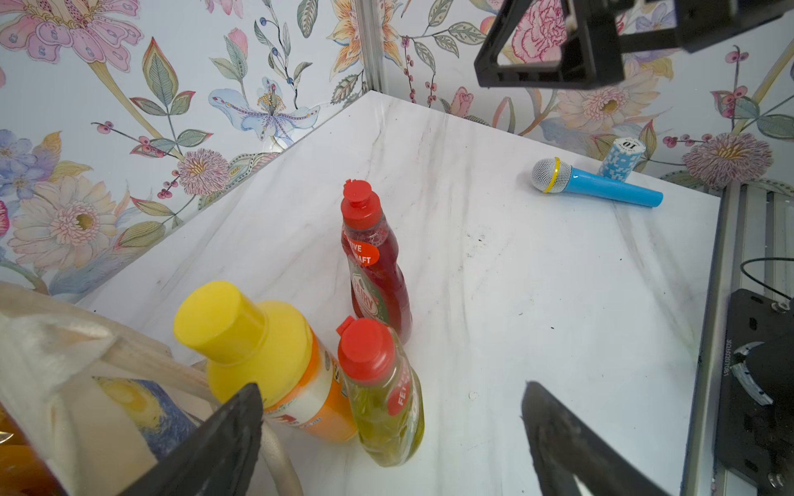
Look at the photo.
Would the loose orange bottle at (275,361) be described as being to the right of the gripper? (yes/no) No
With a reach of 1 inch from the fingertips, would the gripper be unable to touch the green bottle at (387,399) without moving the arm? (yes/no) Yes
